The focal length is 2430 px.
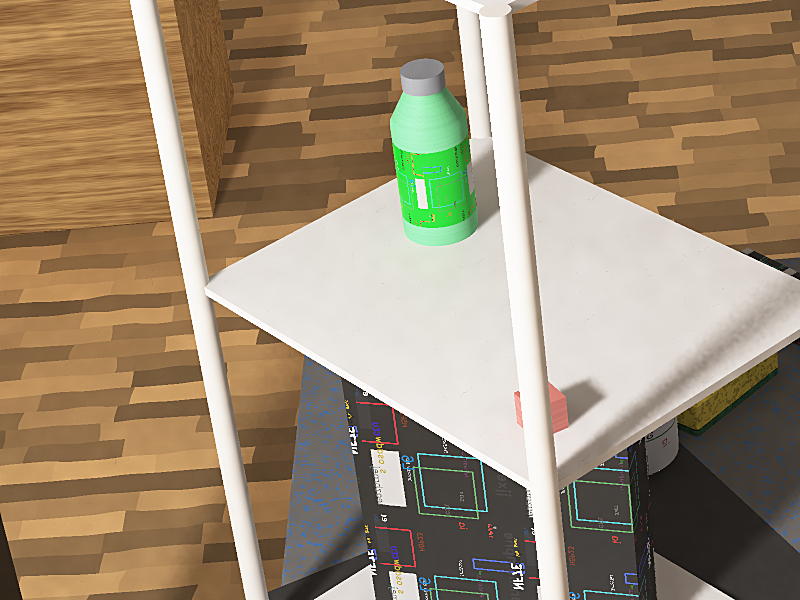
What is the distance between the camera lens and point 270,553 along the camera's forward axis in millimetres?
3005

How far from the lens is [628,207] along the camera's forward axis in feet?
5.608

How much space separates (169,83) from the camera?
1601 mm

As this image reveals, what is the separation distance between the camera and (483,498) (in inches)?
69.18

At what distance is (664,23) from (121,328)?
1.151m

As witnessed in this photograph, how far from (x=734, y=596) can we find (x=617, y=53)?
88.63 inches

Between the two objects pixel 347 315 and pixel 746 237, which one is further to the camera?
pixel 746 237

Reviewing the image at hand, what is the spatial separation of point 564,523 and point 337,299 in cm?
24.8

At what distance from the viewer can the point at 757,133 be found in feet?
12.243

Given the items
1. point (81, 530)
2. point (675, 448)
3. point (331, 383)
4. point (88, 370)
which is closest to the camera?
point (675, 448)

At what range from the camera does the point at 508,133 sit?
1307 millimetres

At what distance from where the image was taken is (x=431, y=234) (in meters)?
1.691

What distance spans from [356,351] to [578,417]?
170mm

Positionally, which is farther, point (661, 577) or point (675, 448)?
point (675, 448)

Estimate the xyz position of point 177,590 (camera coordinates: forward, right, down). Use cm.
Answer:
(296.5, -27.2, 35.5)

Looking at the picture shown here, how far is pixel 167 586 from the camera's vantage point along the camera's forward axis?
297.4cm

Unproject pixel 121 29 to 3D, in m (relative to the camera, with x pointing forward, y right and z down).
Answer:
(3.531, -0.405, -0.394)

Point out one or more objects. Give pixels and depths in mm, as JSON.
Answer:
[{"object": "bottle", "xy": [432, 158], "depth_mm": 1657}]
